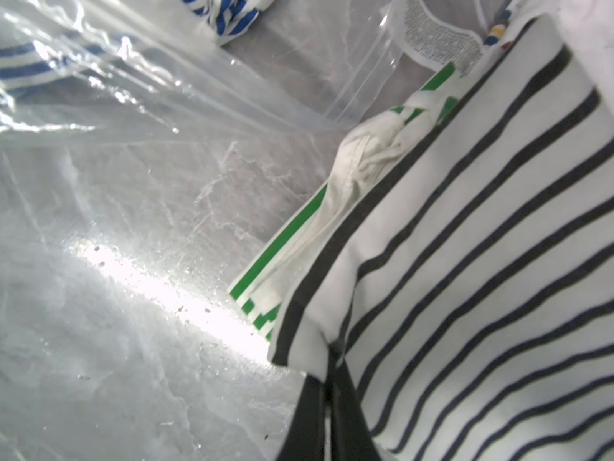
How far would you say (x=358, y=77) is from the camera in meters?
0.176

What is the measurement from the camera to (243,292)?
0.137 metres

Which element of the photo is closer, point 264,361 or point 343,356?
point 343,356

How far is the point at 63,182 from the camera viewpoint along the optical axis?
162 mm

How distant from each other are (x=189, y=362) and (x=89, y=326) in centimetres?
6.6

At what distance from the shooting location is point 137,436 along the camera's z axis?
0.184 metres

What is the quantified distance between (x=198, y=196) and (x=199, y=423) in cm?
14.9

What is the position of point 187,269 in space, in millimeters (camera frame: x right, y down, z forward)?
(-80, 24, 176)

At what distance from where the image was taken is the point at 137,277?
0.173 meters

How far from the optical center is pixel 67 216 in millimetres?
164

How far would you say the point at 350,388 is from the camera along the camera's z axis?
7.5 centimetres

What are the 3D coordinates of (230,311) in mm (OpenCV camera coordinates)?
(-53, 52, 183)

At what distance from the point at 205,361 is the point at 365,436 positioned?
0.509 feet

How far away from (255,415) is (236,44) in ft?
0.781

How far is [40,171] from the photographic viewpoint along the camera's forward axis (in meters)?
0.160

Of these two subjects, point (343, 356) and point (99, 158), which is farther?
point (99, 158)

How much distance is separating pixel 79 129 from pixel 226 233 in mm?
102

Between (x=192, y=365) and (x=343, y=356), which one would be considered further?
(x=192, y=365)

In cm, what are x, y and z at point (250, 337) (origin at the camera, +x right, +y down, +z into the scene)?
(-3.9, 7.1, 18.6)

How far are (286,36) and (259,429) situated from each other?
10.12 inches

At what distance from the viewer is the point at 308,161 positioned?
0.584 ft
